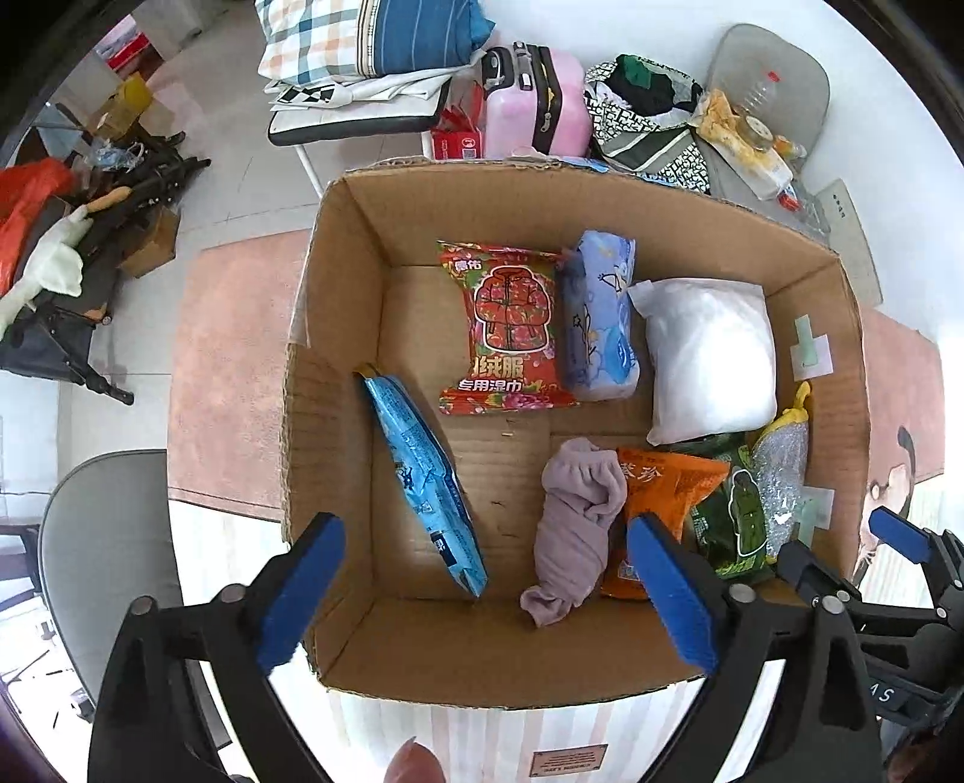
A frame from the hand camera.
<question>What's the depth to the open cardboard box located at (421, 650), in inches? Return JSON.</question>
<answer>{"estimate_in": 6.9}</answer>
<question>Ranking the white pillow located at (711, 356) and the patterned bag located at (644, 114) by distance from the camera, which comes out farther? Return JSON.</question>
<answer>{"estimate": "patterned bag"}</answer>
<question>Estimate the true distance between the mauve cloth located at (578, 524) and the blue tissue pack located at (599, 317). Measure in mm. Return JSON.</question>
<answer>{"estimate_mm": 122}</answer>
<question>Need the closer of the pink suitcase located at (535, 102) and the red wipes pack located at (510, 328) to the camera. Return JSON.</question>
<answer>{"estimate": "red wipes pack"}</answer>
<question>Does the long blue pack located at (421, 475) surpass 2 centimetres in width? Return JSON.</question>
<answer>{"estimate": true}</answer>
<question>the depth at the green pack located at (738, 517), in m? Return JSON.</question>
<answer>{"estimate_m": 0.196}</answer>
